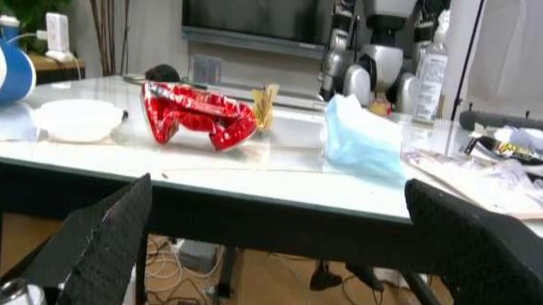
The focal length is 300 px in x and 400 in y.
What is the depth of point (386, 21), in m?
1.06
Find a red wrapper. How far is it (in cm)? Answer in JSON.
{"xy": [196, 114], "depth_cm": 33.1}
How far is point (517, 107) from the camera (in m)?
1.65
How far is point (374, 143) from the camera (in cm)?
32.5
